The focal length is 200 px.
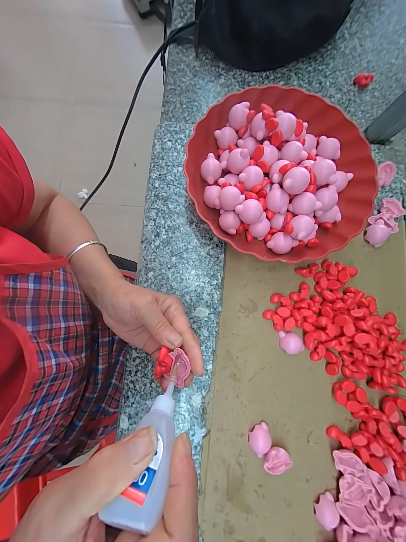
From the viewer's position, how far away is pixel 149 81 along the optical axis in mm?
1094

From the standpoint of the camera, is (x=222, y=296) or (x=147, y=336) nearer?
(x=147, y=336)

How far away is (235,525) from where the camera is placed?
234 mm

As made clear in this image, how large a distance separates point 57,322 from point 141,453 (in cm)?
14.7

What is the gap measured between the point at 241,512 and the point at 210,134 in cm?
49.1

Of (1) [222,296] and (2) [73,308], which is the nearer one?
(2) [73,308]

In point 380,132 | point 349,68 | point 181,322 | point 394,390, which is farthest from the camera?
point 349,68

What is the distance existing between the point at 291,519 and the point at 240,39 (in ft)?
2.306

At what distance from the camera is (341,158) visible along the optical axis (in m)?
0.288

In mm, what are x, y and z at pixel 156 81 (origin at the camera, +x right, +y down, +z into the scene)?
(-259, -1060, 1095)

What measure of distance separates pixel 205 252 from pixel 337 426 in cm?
28.5

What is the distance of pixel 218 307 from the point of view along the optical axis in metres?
0.273

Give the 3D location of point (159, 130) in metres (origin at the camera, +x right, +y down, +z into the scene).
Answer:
(-0.067, -0.219, 0.306)

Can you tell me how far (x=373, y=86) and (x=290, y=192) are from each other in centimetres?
34.4

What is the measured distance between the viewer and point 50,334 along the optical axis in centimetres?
18.7

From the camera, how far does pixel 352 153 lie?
277 millimetres

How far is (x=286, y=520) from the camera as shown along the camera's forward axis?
236mm

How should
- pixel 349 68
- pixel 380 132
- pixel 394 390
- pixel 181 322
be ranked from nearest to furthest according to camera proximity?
pixel 181 322
pixel 394 390
pixel 380 132
pixel 349 68

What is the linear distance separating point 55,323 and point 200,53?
1.610 feet

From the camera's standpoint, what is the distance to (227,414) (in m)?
0.250

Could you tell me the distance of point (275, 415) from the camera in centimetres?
25.4

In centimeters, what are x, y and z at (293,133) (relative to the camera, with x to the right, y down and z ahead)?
(11.6, -17.7, 25.3)

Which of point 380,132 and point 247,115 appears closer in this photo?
point 247,115
